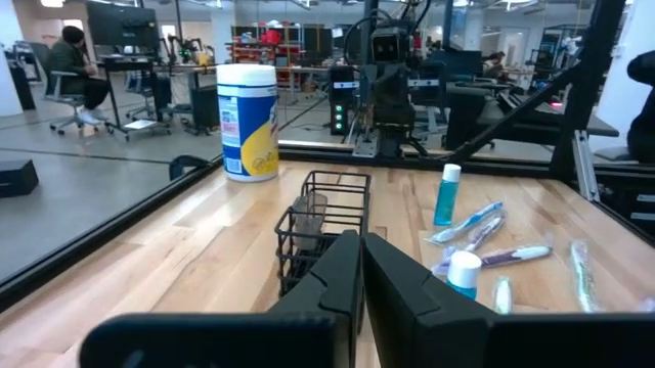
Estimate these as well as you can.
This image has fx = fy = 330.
The gripper's vertical error to the white cap @ 465,266, expressed in its own frame, is 9 cm down.
The separation between the fingertips and the small blue bottle @ 446,197 measures 43 cm.
In the left-right direction, the white cap @ 465,266 is displaced from the claw by 10 cm right.
Only counting the approach direction, the white cap @ 465,266 is forward of the fingertip plane by 13 cm.
